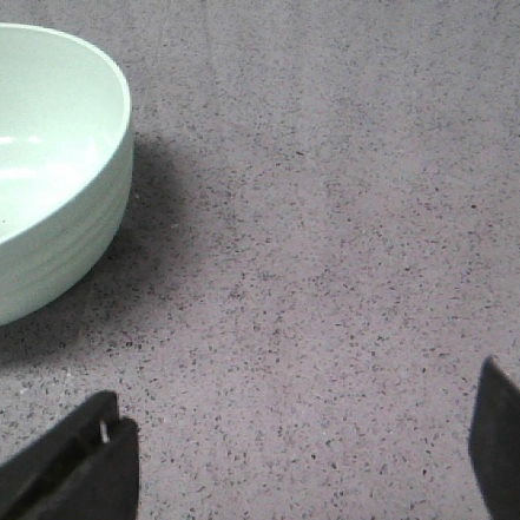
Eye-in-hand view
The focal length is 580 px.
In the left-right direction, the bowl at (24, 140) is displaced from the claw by 17.5 centimeters left.
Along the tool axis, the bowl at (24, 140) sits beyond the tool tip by 28.2 centimeters.
